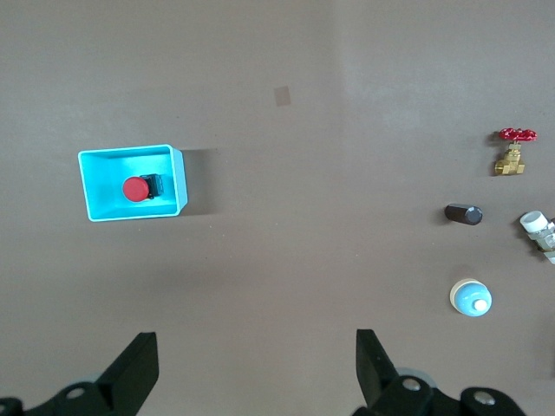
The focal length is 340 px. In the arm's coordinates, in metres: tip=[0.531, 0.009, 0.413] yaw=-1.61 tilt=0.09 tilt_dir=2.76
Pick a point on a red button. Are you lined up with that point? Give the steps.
Red button: at (135, 186)
Going straight down, the gripper lands at: (281, 205)
Gap right in the picture: about -0.214 m
Gap up in the picture: about 0.045 m
Picture right, in the arm's axes = (cos(yaw), sin(yaw)) = (cos(-1.61), sin(-1.61)) = (-0.039, -0.999)
Picture up, in the arm's axes = (-sin(yaw), cos(yaw)) = (0.999, -0.039)
Move = gap right * picture right + gap up * picture up = -0.214 * (-0.039, -0.999) + 0.045 * (0.999, -0.039) = (0.053, 0.212) m
New position = tip + move = (0.531, 0.009) + (0.053, 0.212) = (0.584, 0.221) m
Distance to move = sqrt(0.053^2 + 0.212^2) = 0.219 m
Lined up (within 0.02 m)? 0.219 >= 0.02, so no
